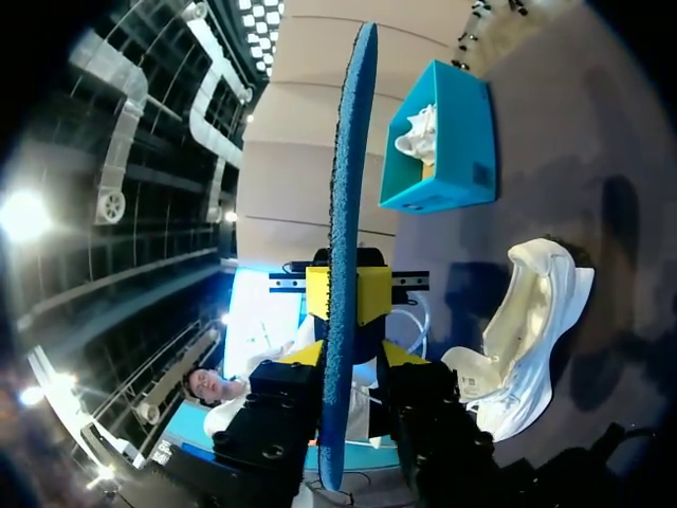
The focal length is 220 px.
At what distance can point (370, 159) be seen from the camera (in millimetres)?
1702

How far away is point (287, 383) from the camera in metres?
0.068

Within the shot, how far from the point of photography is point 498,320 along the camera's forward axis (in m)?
0.213

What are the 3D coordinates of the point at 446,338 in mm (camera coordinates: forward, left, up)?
(463, -216, -180)

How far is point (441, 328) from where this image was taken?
0.493 metres

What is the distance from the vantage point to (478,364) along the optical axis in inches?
8.12

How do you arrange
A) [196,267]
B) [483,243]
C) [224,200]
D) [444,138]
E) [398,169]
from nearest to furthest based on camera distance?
[444,138], [483,243], [398,169], [196,267], [224,200]

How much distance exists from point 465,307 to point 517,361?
0.270 m

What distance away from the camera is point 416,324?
637 mm

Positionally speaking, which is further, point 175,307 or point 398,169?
point 175,307

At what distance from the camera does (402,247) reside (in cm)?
83.8

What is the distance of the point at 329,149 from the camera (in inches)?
64.77

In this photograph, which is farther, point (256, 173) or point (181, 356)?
point (181, 356)

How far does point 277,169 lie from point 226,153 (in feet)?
15.191

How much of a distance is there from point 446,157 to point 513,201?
0.139 metres

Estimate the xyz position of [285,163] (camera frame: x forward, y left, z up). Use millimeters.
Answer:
(1665, 567, 804)

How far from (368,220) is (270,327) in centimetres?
126.7

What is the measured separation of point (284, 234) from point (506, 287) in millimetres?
1849

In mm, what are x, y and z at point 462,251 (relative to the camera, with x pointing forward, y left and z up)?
(451, -241, 20)

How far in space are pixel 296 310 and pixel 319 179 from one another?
1.132m

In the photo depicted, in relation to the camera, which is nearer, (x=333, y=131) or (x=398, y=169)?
(x=398, y=169)

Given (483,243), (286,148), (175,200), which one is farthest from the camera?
(175,200)

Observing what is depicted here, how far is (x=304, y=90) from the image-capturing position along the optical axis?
1.637 meters
